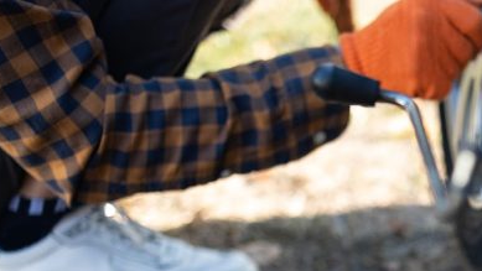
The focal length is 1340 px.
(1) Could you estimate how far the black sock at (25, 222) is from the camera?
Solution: The camera is 1.318 metres from the black sock at (25, 222).
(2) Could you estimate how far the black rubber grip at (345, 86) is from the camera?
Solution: The camera is 1.090 metres from the black rubber grip at (345, 86).
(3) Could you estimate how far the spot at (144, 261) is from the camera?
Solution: The camera is 1.386 metres from the spot at (144, 261).
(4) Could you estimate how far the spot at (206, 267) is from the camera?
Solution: The camera is 1.396 metres from the spot at (206, 267).
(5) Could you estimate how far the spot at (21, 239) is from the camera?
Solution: The camera is 1.320 metres from the spot at (21, 239).
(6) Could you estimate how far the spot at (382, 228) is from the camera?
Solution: The camera is 1.629 metres from the spot at (382, 228).
